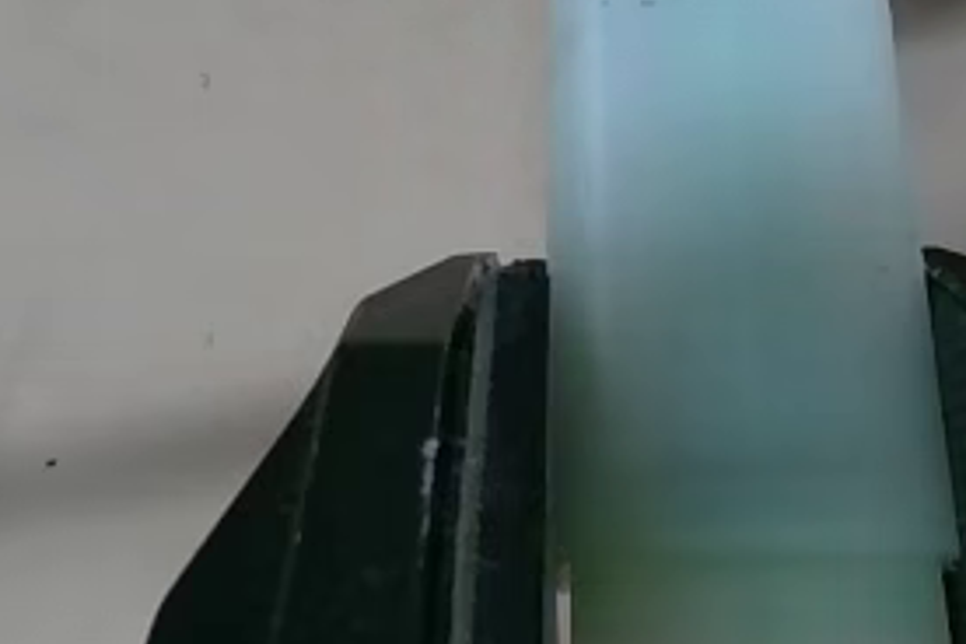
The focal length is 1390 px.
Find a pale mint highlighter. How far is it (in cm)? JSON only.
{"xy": [750, 470], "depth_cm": 8.1}
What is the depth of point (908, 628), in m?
0.08
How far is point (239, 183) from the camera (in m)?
0.17
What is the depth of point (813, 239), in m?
0.09
